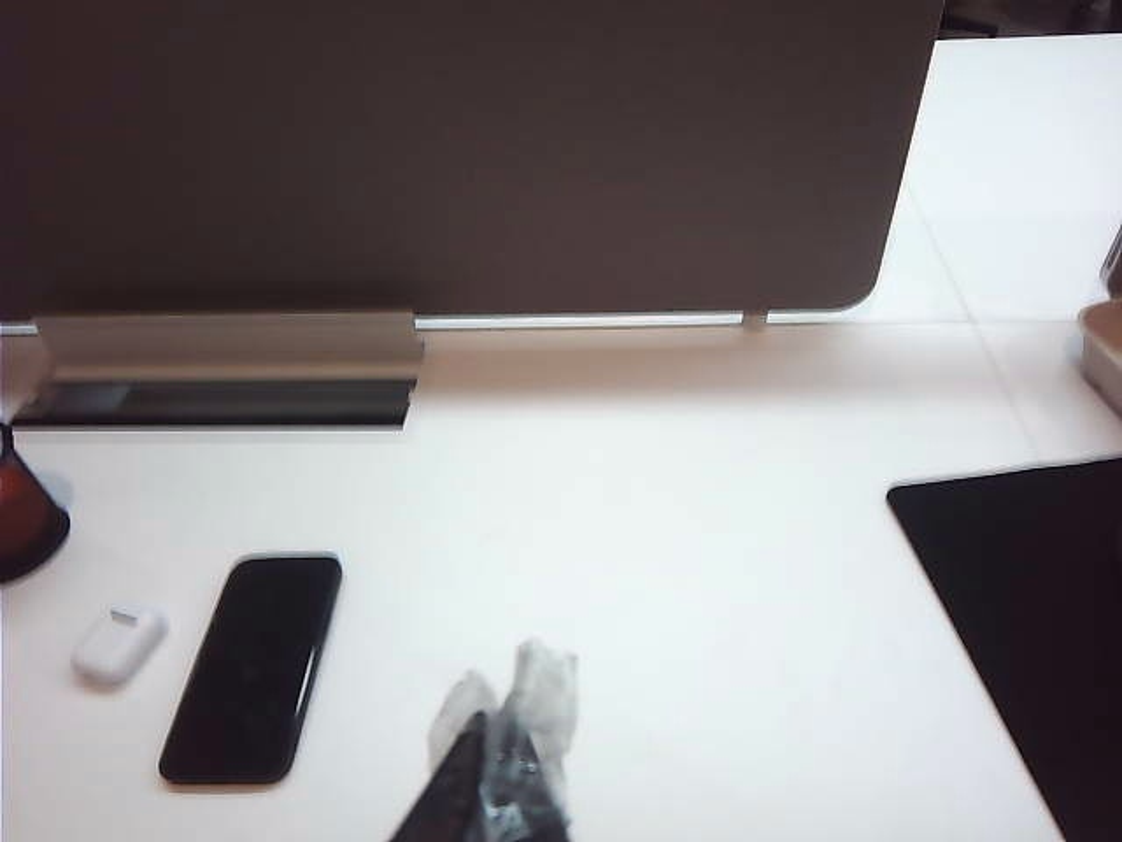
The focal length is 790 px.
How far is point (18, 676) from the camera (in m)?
0.555
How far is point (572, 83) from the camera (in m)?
0.607
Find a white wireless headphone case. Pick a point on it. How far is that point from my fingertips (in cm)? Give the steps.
Where the fingertips would meet: at (496, 729), depth ~ 9.6 cm
White wireless headphone case: at (118, 644), depth ~ 55.0 cm
Ahead = object depth - fingertip depth = 55.0 - 9.6 = 45.4 cm
Right of the fingertips ~ -30.2 cm
Down from the fingertips ~ 11.8 cm
Total distance = sqrt(ahead**2 + right**2 + down**2) = sqrt(45.4**2 + (-30.2)**2 + 11.8**2) = 55.8 cm
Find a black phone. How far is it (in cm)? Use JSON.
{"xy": [256, 667], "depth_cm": 53.6}
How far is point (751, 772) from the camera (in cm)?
47.4
